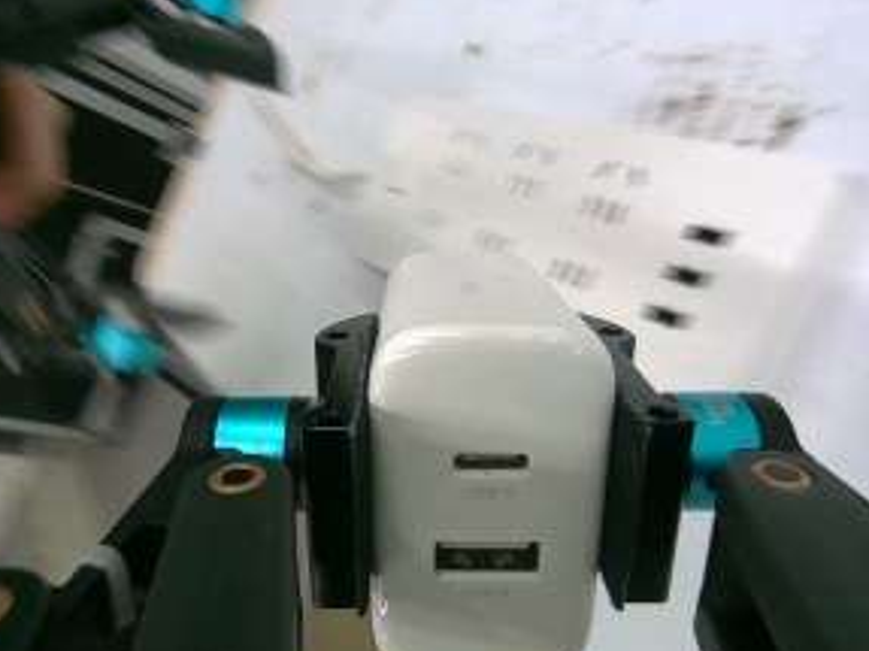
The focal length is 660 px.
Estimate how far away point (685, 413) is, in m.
0.078
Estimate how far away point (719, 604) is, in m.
0.072
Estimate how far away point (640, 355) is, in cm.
20.7
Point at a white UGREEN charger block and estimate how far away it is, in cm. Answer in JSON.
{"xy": [492, 383], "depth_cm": 8.0}
